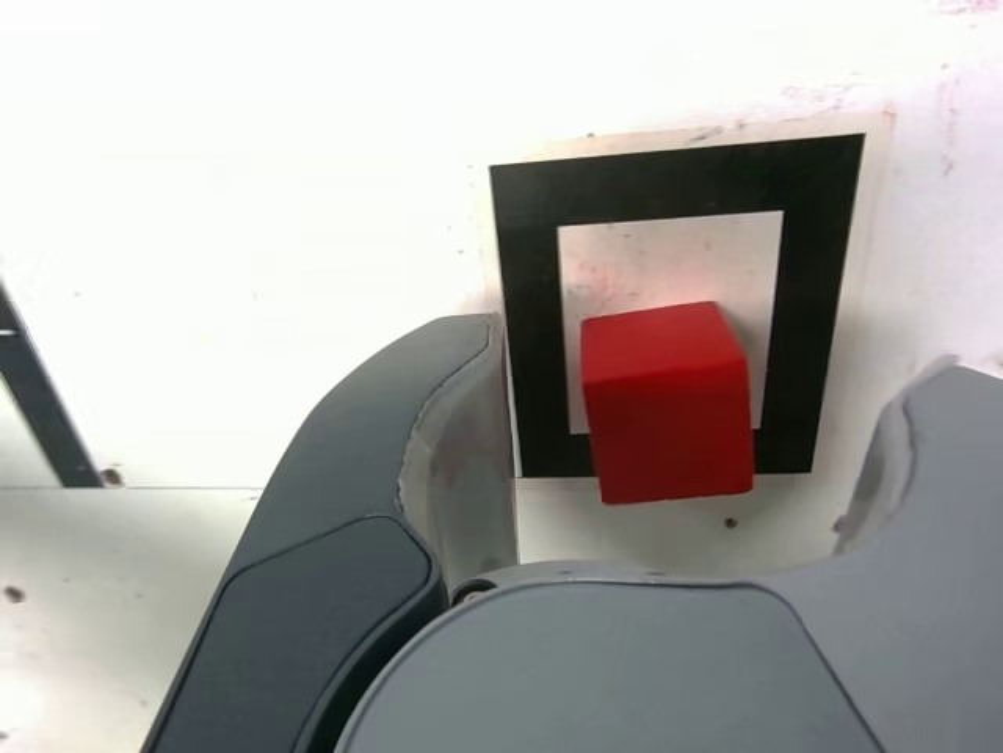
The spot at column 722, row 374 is 4.0 cm above the table.
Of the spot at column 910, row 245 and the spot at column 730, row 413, the spot at column 730, row 413 is higher.
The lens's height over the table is 17.6 cm.
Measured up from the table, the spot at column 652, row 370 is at 3.9 cm.
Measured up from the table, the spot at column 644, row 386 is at 4.1 cm.
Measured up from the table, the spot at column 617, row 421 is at 4.1 cm.
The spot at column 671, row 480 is 4.2 cm above the table.
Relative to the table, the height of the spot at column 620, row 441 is 4.2 cm.
